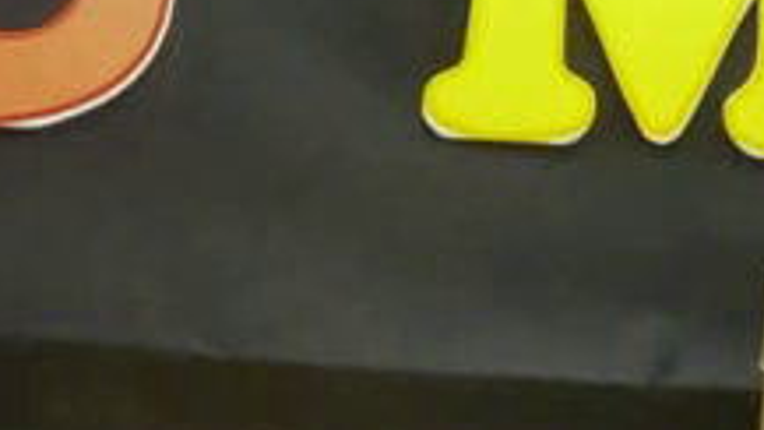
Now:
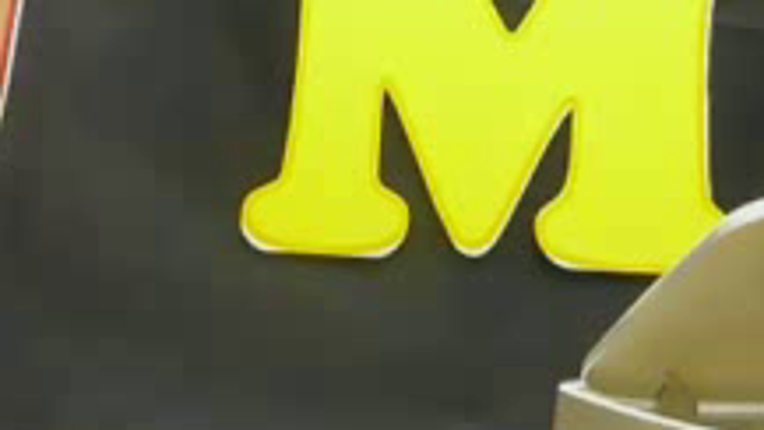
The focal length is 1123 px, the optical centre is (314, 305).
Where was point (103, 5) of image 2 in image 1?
out of view
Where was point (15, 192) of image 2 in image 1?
[188, 81]
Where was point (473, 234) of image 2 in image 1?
[661, 120]
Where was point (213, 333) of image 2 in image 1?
[395, 221]
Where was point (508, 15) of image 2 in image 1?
out of view
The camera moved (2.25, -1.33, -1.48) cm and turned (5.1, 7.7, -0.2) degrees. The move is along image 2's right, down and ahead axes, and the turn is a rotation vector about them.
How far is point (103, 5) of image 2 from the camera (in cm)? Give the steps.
Match in image 1: out of view, so can't triangulate
Depth ≈ 67.6 cm
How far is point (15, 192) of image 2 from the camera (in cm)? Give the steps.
Match in image 1: (188, 81)
Lens distortion: too large to triangulate
Depth ≈ 66.0 cm
